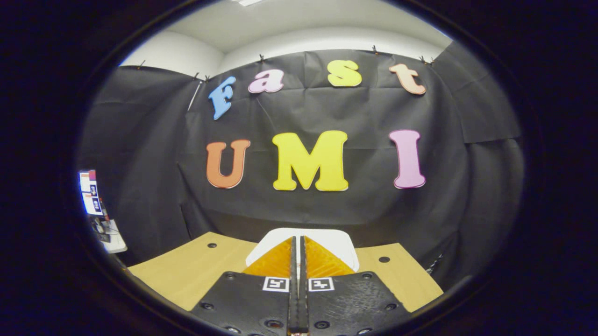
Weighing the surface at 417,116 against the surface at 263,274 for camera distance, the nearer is the surface at 263,274.
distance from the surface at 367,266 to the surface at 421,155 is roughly 24.2 inches
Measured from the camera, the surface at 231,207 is 28.9 inches away.
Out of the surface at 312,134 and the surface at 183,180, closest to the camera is the surface at 312,134.
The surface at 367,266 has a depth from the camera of 18.7 inches.
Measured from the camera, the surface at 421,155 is 20.4 inches away.
